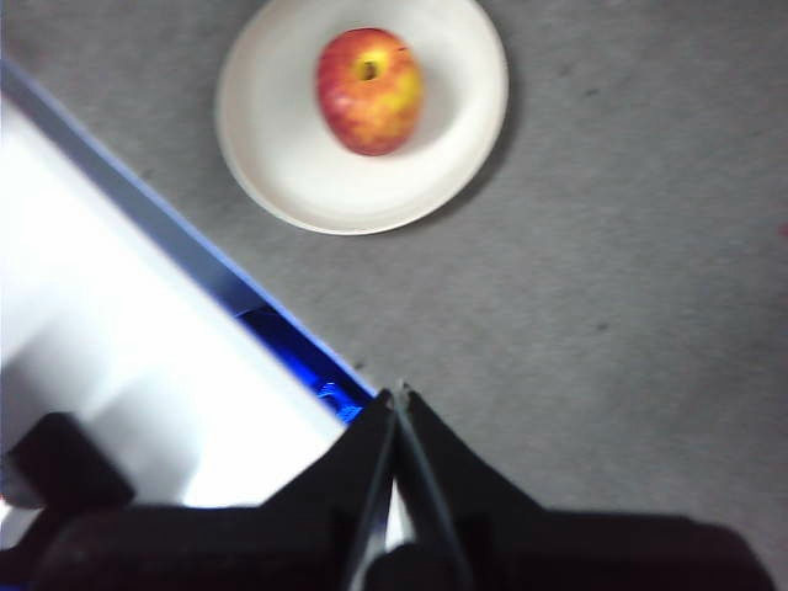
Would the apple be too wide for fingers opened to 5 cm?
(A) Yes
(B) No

(A) Yes

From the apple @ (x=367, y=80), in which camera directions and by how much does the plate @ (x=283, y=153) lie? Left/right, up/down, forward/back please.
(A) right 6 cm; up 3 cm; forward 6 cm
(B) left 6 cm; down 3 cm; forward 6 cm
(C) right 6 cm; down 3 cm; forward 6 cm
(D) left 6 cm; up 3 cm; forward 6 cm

(B) left 6 cm; down 3 cm; forward 6 cm

